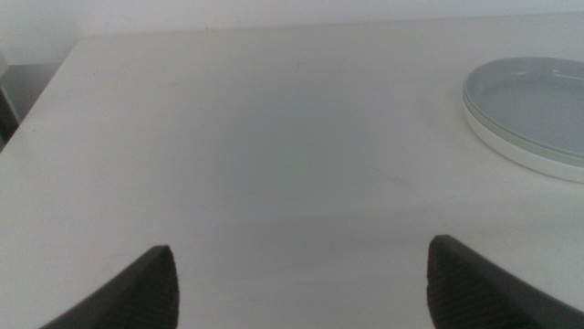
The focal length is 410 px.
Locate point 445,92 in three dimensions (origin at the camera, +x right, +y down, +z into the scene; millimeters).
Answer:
(171, -80, 462)

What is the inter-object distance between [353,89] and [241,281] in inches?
10.81

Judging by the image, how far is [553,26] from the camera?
616 millimetres

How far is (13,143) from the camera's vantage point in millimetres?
388

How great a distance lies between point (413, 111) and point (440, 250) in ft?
1.123

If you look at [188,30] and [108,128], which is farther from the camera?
[188,30]

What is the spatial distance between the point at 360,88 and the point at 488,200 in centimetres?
19.7

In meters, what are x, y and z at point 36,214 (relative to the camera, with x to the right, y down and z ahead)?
(-0.195, 0.038, 0.317)

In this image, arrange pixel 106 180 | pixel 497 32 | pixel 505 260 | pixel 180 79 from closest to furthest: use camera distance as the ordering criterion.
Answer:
pixel 505 260, pixel 106 180, pixel 180 79, pixel 497 32

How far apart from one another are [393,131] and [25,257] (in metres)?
0.321

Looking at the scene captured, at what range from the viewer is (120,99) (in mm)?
451

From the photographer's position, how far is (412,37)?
0.588m

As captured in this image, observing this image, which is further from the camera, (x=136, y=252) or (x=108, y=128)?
(x=108, y=128)

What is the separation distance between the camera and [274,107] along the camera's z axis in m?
0.435

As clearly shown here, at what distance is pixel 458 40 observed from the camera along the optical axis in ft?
1.887

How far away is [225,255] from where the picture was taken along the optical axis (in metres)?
0.285

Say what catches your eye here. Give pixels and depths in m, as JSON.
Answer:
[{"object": "white bowl", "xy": [538, 164], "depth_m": 0.345}]

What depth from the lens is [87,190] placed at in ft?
1.110
